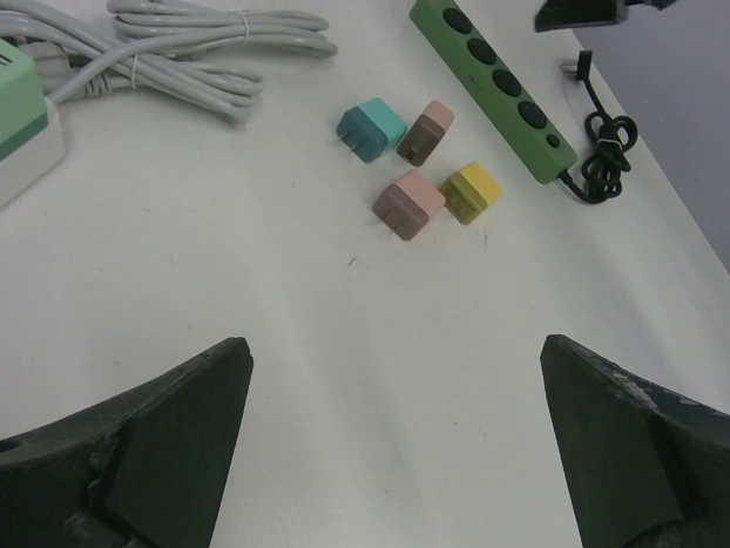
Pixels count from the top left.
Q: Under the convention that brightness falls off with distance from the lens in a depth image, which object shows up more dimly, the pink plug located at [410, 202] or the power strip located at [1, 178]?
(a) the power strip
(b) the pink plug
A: (b) the pink plug
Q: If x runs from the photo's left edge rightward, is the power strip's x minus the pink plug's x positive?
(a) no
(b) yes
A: (a) no
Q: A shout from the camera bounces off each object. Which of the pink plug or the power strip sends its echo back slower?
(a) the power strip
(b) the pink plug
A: (b) the pink plug
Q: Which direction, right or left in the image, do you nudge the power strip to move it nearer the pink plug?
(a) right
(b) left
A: (a) right
